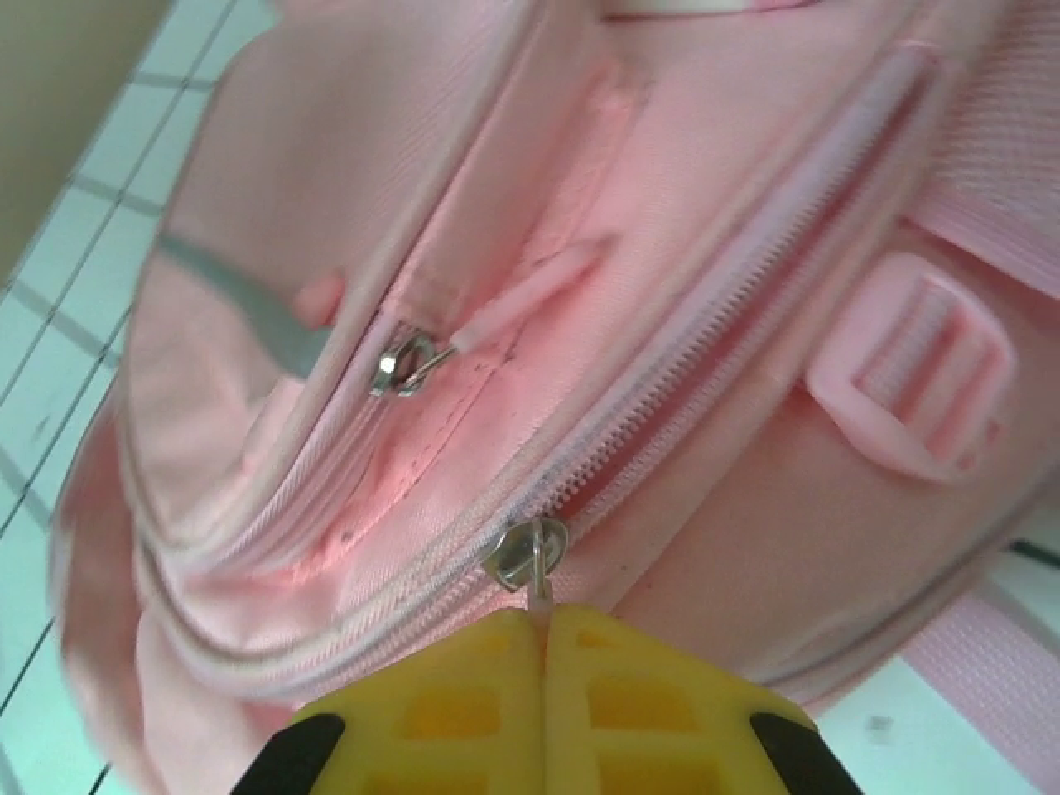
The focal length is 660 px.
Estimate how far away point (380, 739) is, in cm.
6.0
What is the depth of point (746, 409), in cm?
12.0
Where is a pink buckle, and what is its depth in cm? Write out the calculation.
Position in the image: (911, 373)
Edges: (863, 454), (975, 298)
Span in pixels = √((975 − 863)² + (454 − 298)²) = 192 px
True span ≈ 3.6 cm
Depth = focal length × true span / span in pixels = 660 × 3.6 / 192 = 12.4 cm
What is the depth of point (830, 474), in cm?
13.1
